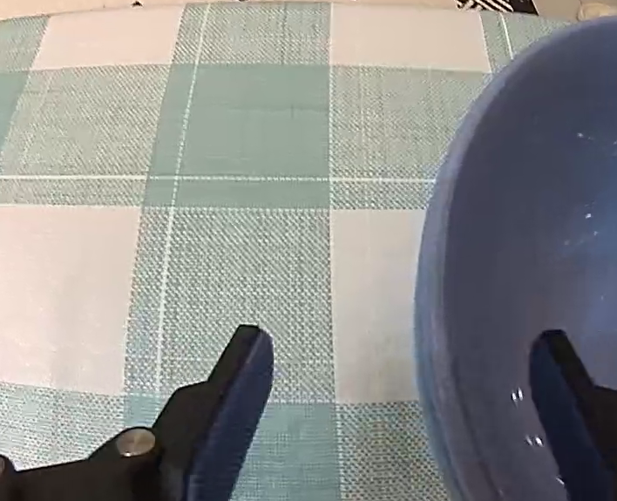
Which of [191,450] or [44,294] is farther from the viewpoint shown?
[44,294]

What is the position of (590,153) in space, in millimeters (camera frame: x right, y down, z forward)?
(107, -36, 182)

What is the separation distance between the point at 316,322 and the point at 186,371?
0.220 ft

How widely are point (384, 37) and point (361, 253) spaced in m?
0.15

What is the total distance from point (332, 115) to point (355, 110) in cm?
1.4

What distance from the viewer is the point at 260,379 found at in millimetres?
111

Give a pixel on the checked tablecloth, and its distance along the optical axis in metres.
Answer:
(65, 192), 0.278 metres

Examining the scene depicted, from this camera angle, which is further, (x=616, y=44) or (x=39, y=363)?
(x=39, y=363)

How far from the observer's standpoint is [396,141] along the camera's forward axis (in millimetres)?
292

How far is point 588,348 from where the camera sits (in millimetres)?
198

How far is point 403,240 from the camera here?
0.889 feet

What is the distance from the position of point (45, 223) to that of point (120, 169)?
5.3 cm

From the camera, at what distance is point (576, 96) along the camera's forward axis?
16.5cm

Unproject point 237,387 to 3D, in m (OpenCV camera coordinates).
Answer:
(-0.014, 0.027, 0.101)

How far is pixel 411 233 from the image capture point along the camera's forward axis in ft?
0.89

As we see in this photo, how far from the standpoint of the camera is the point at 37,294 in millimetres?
258

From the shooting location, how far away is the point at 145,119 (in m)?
0.30

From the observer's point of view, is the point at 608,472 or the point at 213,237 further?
the point at 213,237
